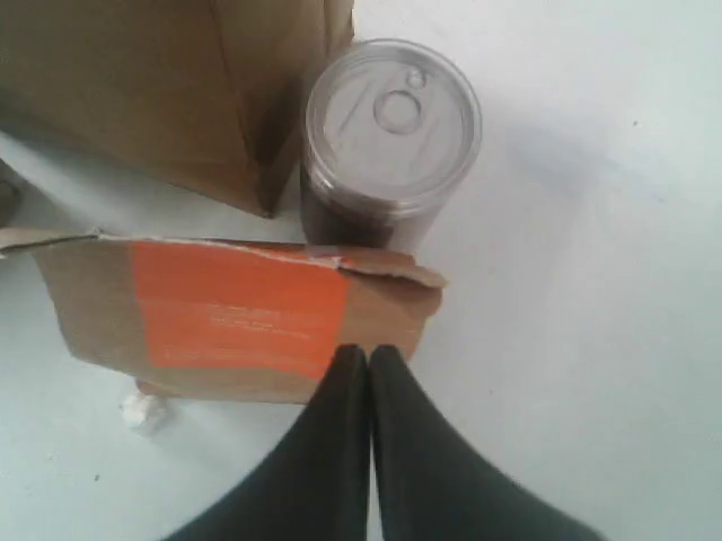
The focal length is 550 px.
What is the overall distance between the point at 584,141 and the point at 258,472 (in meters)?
0.356

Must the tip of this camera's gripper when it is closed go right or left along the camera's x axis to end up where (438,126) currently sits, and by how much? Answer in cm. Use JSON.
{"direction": "right", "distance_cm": 3.2}

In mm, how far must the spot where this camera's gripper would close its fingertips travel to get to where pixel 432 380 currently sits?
205

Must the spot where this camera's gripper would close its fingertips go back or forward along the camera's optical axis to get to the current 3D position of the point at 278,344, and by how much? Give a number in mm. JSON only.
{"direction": "forward", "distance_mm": 80}

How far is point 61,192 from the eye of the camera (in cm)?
32.9

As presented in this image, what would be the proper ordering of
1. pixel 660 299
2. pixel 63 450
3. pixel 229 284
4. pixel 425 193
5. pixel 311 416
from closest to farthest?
1. pixel 311 416
2. pixel 229 284
3. pixel 425 193
4. pixel 63 450
5. pixel 660 299

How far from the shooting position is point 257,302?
0.185 m

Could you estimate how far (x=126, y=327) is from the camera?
19.5cm

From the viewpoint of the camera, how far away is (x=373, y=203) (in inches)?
8.57

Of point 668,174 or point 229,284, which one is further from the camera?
point 668,174

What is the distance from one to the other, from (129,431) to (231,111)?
0.589 feet

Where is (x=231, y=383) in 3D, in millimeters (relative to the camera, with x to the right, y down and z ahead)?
(-50, 54, 218)

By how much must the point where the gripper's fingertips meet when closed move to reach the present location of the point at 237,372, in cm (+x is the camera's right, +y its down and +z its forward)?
(-4.6, 1.6, 9.2)

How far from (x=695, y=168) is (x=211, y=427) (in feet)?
1.139

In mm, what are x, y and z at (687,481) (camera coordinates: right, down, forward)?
(185, 133, 316)

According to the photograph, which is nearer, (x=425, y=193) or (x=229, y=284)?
(x=229, y=284)

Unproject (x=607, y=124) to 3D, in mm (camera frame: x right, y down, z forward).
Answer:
(168, -83, 379)

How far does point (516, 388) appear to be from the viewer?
1.051 feet

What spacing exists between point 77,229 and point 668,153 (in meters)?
0.378

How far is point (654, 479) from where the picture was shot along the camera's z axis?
0.315 meters

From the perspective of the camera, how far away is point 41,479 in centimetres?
28.1

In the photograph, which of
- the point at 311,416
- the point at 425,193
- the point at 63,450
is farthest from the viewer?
the point at 63,450

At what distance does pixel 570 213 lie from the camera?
0.357 meters

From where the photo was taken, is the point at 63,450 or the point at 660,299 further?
the point at 660,299

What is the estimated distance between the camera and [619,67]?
39.4 cm

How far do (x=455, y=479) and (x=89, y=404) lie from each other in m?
0.276

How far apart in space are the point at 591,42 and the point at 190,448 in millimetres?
371
